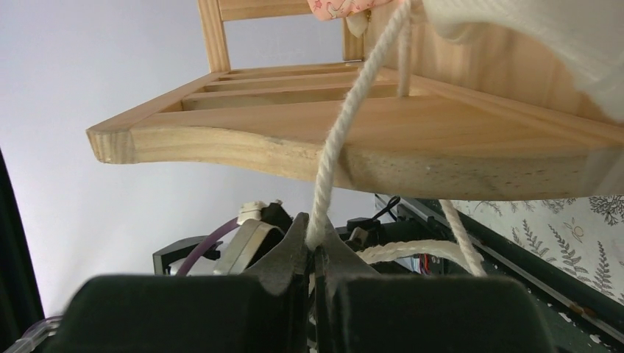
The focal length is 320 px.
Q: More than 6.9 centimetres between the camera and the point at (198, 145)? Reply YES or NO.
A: YES
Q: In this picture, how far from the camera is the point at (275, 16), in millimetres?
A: approx. 388 millimetres
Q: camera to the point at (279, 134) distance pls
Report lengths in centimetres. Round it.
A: approx. 11 centimetres
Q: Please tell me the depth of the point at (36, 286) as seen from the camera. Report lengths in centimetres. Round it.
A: approx. 82 centimetres
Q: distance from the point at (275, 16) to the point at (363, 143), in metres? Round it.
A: approx. 0.35 metres
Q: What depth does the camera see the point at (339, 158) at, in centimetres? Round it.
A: approx. 10 centimetres
